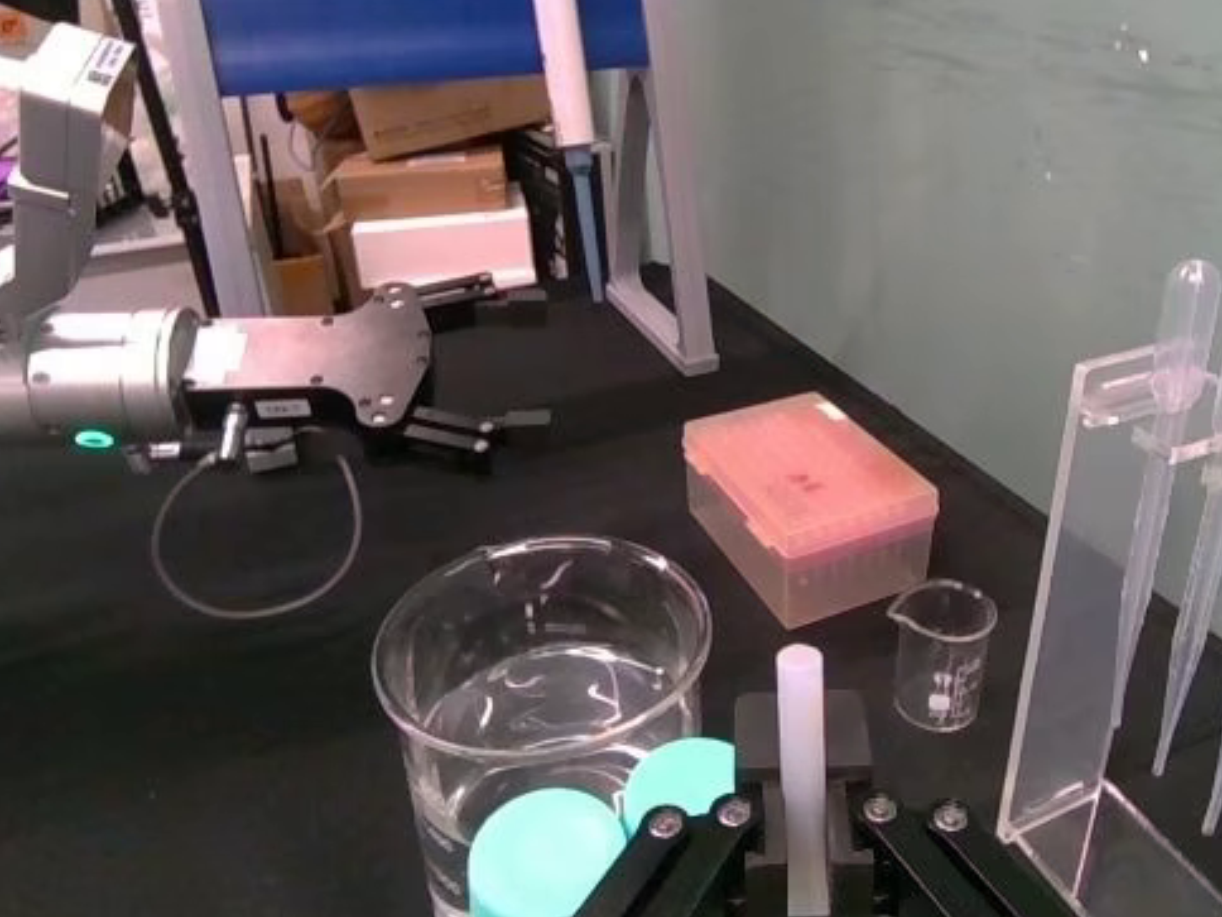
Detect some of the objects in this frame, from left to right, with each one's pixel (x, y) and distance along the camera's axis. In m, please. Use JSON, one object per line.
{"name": "white box", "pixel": [412, 251], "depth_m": 1.791}
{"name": "cardboard box", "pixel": [465, 180], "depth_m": 1.812}
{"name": "turquoise cap", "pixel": [688, 774], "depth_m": 0.231}
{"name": "pink plastic box", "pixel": [821, 519], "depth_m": 0.452}
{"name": "small glass beaker", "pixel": [945, 625], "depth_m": 0.417}
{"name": "plastic transfer pipette", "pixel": [1190, 296], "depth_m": 0.256}

